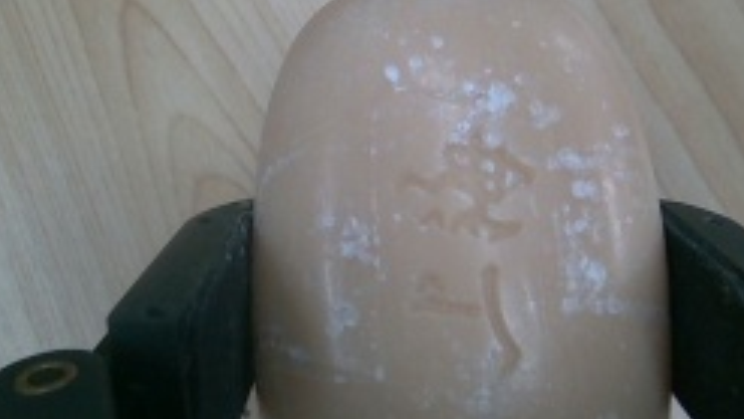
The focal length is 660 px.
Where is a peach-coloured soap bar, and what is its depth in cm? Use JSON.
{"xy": [462, 339], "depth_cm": 7.4}
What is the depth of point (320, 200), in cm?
7.9
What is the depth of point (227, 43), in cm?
15.0
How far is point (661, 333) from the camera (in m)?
0.083
